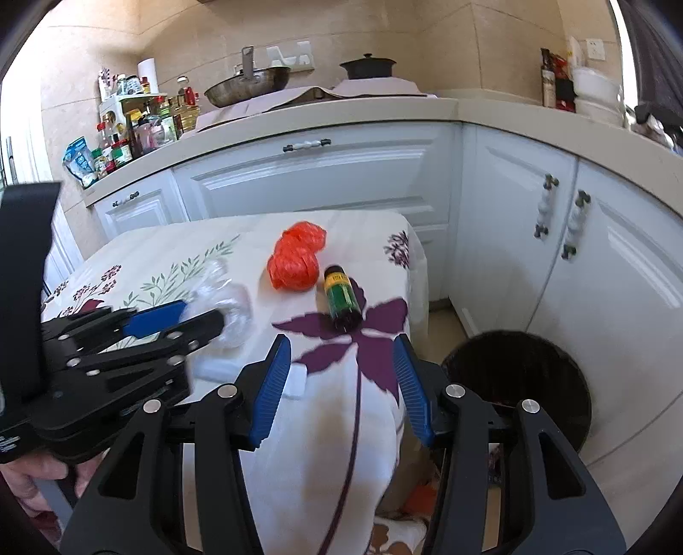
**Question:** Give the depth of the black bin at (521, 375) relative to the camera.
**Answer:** 0.376 m

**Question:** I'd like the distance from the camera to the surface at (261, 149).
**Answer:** 0.579 m

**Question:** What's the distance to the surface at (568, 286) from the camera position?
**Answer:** 0.324 m

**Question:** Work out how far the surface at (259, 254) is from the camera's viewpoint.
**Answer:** 0.316 m

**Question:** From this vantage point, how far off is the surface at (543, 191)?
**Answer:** 0.322 m

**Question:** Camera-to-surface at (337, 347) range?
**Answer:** 0.187 m

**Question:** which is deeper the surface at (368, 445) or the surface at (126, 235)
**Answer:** the surface at (126, 235)

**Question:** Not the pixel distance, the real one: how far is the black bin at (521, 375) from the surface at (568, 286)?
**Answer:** 0.182 m

